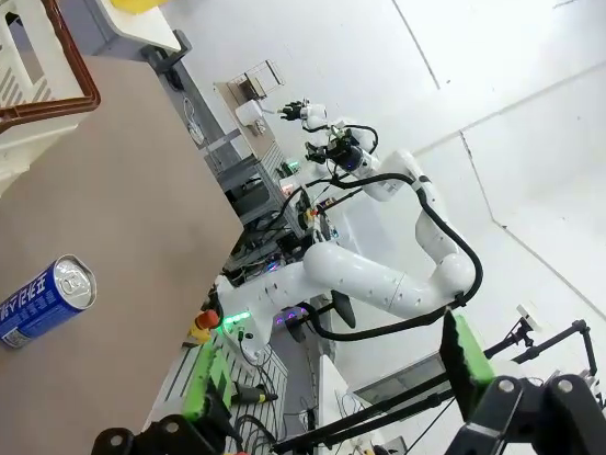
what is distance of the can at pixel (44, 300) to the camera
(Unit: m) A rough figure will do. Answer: 0.3 m.
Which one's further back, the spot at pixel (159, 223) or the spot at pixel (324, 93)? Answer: The spot at pixel (324, 93).
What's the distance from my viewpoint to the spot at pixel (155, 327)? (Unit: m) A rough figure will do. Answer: 0.6 m.
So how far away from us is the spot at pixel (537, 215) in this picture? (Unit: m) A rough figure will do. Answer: 4.2 m.
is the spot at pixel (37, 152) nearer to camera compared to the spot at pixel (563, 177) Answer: Yes.
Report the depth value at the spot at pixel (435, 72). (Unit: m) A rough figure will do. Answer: 4.2 m.
